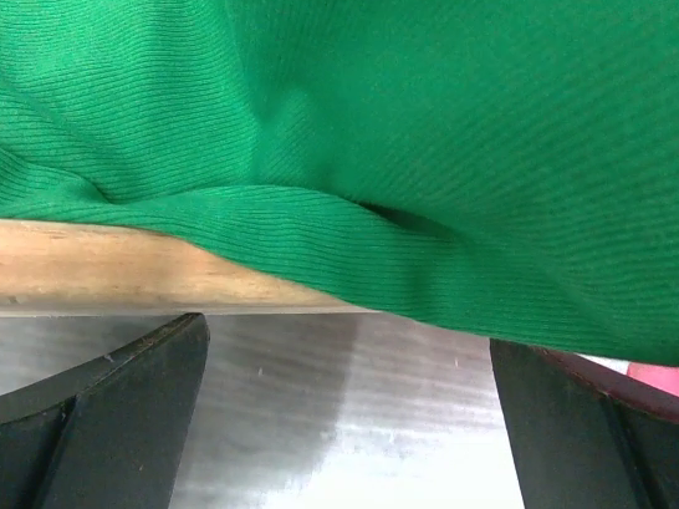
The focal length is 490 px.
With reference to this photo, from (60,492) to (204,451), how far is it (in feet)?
0.264

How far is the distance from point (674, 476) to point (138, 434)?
9.7 cm

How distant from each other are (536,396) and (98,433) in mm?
93

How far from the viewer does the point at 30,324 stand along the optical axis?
0.452 feet

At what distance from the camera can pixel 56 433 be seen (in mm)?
75

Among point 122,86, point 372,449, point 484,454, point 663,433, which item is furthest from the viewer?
point 484,454

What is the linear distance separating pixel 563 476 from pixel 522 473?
2.5cm

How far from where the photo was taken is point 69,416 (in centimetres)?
7.8

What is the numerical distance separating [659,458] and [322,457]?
12.2cm

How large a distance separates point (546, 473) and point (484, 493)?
4.18 inches

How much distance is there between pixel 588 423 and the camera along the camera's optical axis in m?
0.086

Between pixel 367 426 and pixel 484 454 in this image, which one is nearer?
pixel 367 426

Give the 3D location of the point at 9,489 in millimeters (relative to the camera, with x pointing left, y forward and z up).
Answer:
(44, 65, -31)

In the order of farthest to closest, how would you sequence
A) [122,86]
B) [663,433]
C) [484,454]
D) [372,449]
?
[484,454], [372,449], [122,86], [663,433]

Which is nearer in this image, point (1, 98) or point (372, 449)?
point (1, 98)

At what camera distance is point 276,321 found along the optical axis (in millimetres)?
170

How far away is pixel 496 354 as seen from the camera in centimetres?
14.4

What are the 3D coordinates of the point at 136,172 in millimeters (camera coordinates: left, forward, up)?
(55, 134, 22)

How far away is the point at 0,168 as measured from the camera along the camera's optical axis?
0.128 m

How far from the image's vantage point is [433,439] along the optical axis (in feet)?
0.623

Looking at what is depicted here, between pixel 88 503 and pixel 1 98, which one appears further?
pixel 1 98

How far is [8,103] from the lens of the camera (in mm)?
132

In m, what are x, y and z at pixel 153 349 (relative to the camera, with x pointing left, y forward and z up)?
(0.043, 0.113, -0.022)
